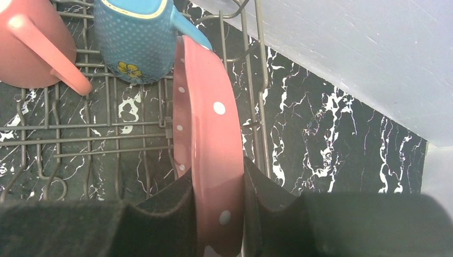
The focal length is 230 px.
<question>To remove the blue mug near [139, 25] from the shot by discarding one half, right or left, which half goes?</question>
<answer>left</answer>
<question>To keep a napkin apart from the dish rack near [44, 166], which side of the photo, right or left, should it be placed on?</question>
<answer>right</answer>
